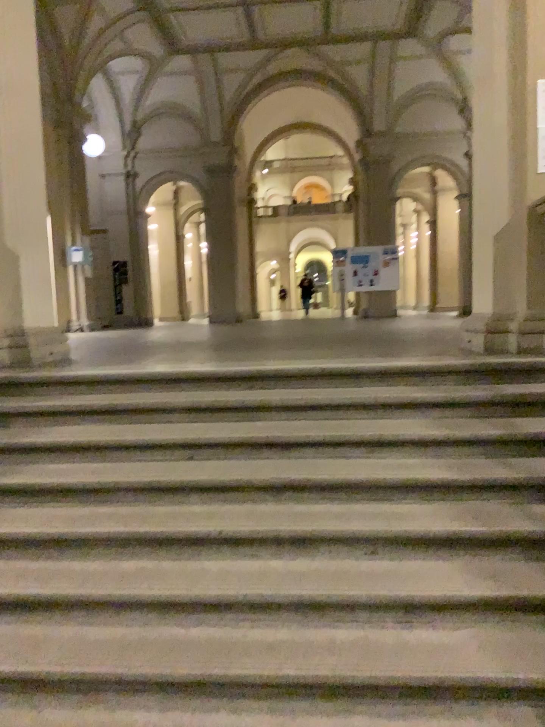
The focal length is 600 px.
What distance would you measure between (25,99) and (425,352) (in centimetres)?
364

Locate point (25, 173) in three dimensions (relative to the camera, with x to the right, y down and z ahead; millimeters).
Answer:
(-1913, -1418, 4691)

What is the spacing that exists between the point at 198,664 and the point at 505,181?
12.0 ft

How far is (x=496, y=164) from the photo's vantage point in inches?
168

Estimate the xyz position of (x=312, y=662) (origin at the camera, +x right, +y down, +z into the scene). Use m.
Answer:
(0.15, 1.11, 2.18)

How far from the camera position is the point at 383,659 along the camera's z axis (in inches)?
85.0

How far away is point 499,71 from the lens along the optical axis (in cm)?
420

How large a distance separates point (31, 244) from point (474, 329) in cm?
343

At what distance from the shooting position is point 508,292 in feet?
14.2

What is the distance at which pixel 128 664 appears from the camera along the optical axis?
2250 millimetres

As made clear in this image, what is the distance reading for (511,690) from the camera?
2150 millimetres

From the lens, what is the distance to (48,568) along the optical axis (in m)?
2.53

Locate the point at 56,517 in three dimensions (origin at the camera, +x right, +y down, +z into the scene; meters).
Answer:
(-1.01, 0.76, 2.83)

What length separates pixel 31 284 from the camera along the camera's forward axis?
4.78m

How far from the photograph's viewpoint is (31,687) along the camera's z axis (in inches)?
99.3
